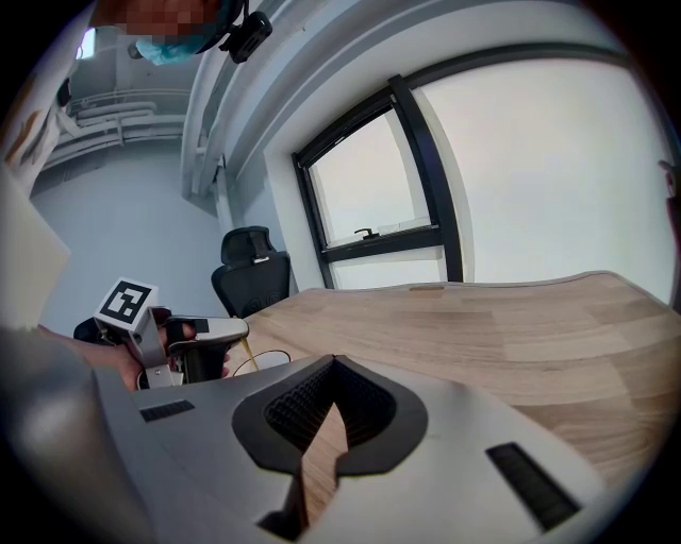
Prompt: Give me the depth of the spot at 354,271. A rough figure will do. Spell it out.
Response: one hundred fifteen centimetres

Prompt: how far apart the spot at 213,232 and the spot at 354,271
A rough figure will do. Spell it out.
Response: one hundred fifty-four centimetres

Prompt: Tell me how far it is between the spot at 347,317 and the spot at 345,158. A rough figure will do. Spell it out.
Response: ninety-nine centimetres

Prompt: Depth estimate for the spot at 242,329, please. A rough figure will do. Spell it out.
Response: nineteen centimetres

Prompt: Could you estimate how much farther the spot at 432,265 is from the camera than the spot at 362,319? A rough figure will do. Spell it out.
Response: thirty-seven centimetres

